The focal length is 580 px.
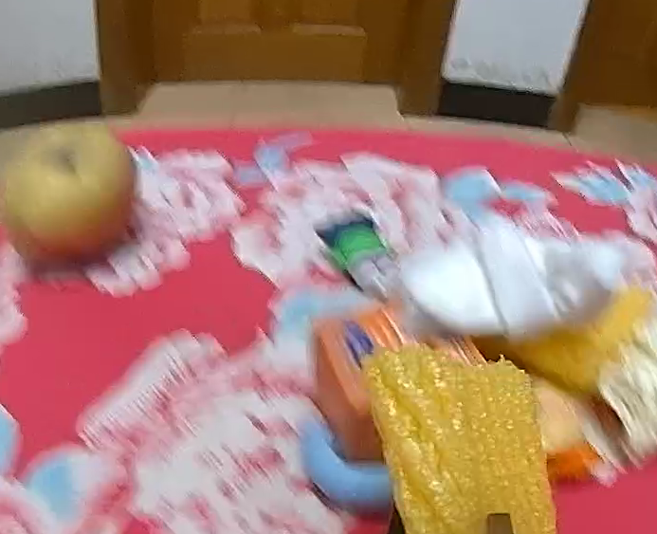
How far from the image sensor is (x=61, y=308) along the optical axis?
10.49 inches

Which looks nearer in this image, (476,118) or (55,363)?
(55,363)

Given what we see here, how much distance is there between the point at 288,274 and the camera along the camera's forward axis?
0.286 metres

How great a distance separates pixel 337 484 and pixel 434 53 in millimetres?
1550

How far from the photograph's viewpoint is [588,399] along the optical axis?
208 millimetres

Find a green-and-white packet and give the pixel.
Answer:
[361, 250]

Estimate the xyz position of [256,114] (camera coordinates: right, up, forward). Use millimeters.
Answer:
(-217, 438, 1632)

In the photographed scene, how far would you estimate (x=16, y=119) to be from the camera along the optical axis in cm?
161.7

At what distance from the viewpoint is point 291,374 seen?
23.7 centimetres

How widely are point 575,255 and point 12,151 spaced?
1.733 m

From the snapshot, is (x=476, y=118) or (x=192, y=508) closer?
(x=192, y=508)

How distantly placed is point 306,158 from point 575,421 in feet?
0.790

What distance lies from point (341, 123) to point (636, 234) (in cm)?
132.7

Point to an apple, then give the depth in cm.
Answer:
[67, 189], 25.4 cm

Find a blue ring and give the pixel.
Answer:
(337, 473)

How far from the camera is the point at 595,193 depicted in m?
0.366

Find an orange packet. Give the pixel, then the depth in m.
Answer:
(344, 383), 0.177 m

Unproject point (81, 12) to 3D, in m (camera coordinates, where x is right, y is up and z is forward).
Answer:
(-0.721, 0.730, 1.433)

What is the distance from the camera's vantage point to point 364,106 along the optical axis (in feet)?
5.560

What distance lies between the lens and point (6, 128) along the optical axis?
1.632m

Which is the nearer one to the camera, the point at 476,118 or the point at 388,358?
the point at 388,358
